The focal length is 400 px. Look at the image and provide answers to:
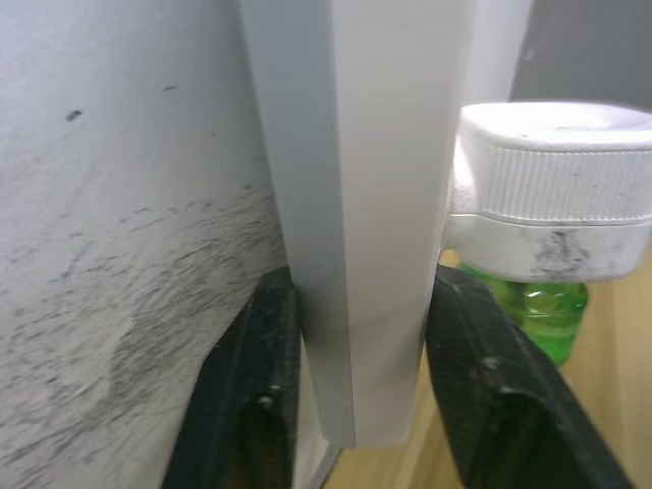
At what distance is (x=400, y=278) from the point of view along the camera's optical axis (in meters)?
0.073

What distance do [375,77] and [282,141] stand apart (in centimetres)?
1.7

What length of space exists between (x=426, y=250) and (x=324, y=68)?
0.111ft

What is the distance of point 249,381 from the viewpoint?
6.1 centimetres

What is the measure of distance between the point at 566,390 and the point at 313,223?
0.156ft

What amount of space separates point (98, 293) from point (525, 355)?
0.266 feet

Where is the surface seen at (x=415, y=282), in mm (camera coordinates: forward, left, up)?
(73, -16, -7)

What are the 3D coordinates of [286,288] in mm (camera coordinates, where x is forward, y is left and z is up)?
(79, 8, -9)

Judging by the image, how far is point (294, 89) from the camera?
2.27 inches

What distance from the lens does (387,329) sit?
3.20 inches

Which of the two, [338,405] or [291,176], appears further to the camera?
[338,405]

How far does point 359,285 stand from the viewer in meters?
0.074

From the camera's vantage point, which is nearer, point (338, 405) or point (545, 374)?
point (545, 374)

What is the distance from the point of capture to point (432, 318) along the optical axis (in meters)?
0.080

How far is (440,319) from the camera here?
0.076 metres

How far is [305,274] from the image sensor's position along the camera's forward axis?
7.6 cm

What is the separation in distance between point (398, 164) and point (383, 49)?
0.054ft

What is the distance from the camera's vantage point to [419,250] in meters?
0.070

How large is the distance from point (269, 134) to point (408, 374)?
0.205ft

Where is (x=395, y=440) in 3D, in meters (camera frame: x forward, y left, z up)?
(0.116, -0.020, -0.057)

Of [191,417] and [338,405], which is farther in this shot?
[338,405]
